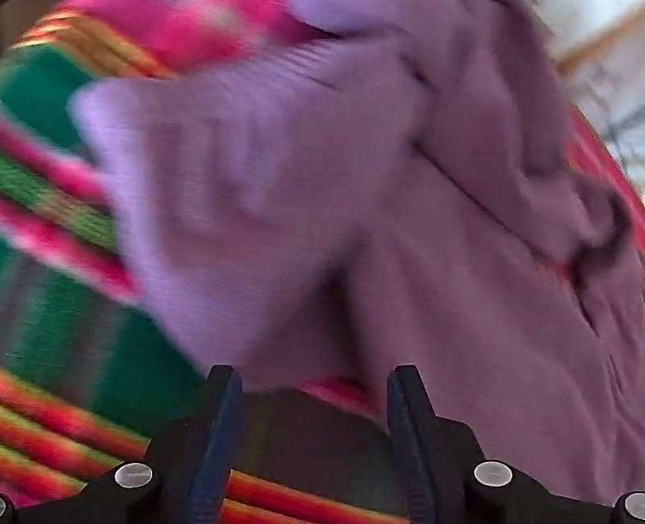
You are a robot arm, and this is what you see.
Q: Could you check which is nearer to the camera, the surface at (x=277, y=495) or the surface at (x=360, y=393)?
A. the surface at (x=277, y=495) B. the surface at (x=360, y=393)
A: A
Q: Find the distance between the surface at (x=277, y=495) and the surface at (x=597, y=423).
A. 146 mm B. 256 mm C. 83 mm
A: B
Q: Camera distance of the surface at (x=597, y=423)?
A. 577 mm B. 161 mm C. 304 mm
A: C
Q: What's the distance from my viewpoint to the surface at (x=420, y=6)?
A. 65 mm B. 220 mm C. 403 mm D. 120 mm
A: B
Q: Looking at this photo, what's the depth of the surface at (x=119, y=523)?
A. 66 mm B. 125 mm
A: A
Q: How much distance separates the camera from the surface at (x=372, y=222)?
A. 134 mm B. 204 mm C. 310 mm D. 473 mm
A: B
